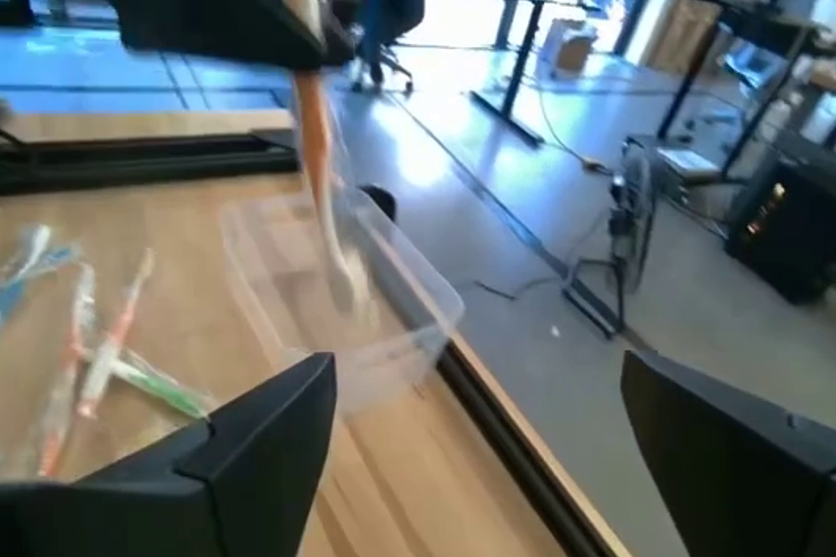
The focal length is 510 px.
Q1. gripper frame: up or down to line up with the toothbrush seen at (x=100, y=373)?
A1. down

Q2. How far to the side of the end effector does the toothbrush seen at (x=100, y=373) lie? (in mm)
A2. 257 millimeters to the left

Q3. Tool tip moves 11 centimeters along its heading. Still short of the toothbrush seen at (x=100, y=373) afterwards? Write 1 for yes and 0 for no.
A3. 1

